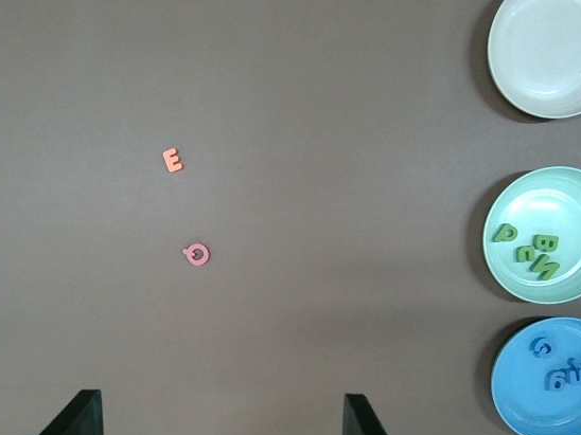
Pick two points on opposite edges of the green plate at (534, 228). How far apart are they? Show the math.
Physical size ≈ 18.9 cm
Opposite edges: (533, 171), (533, 302)
Apparent size = 302 − 171 = 131 px
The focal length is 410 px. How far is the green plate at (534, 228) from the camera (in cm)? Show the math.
Depth = focal length × physical size ÷ apparent size = 410 × 18.9 ÷ 131 = 59.2 cm
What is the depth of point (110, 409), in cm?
65.6
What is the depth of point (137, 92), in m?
0.600
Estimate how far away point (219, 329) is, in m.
0.636
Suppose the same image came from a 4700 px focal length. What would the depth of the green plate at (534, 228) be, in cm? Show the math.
Depth = focal length × physical size ÷ apparent size = 4700 × 18.9 ÷ 131 = 678.1 cm
